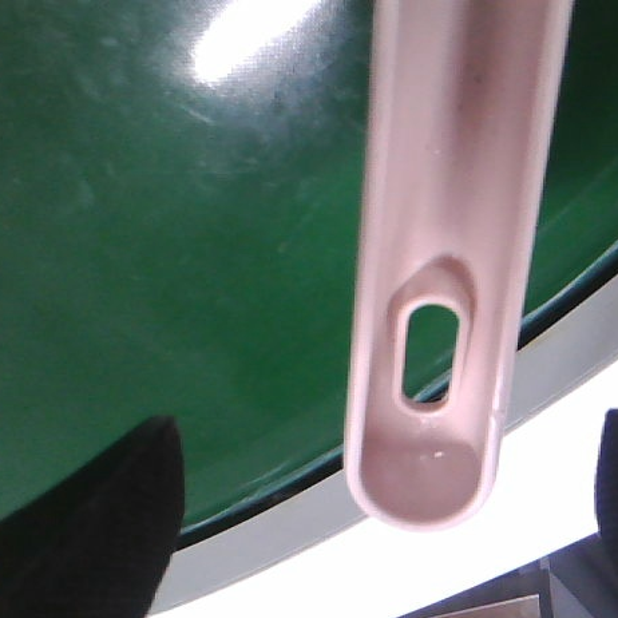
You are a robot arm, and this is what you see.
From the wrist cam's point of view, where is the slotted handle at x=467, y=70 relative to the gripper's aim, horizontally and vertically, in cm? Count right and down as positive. [2, -7]
